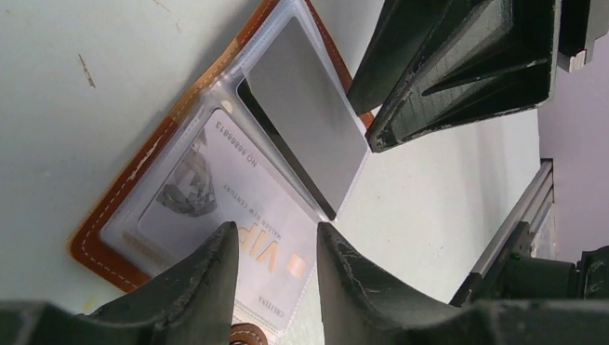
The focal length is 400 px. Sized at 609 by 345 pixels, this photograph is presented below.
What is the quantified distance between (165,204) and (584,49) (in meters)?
0.181

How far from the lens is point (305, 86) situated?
0.187 m

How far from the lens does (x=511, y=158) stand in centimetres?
50.8

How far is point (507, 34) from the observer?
176mm

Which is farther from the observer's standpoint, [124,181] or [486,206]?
[486,206]

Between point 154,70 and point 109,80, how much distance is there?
0.70 inches

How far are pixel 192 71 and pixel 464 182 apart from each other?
0.302m

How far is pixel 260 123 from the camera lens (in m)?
0.169

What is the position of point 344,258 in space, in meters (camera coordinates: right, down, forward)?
(0.010, 0.022, 0.104)

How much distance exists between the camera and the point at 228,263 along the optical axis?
0.121 m

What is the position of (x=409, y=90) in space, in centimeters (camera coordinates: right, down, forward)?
(4.6, -3.6, 17.9)

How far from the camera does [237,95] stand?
6.28 inches

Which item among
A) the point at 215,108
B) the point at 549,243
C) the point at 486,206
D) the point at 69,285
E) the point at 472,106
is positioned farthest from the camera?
the point at 549,243

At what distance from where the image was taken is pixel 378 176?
0.263 metres

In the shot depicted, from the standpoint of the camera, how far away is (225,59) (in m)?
0.162

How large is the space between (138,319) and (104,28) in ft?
0.343

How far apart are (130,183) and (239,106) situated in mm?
53

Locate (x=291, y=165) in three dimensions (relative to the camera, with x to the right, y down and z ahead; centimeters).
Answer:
(-0.6, -0.3, 18.1)

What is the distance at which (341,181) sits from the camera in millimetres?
211

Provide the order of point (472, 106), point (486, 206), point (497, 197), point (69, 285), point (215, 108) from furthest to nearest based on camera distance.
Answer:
1. point (497, 197)
2. point (486, 206)
3. point (472, 106)
4. point (215, 108)
5. point (69, 285)

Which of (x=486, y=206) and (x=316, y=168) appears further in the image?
(x=486, y=206)

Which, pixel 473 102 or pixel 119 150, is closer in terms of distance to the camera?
pixel 119 150

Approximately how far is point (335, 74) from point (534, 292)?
36.1 cm
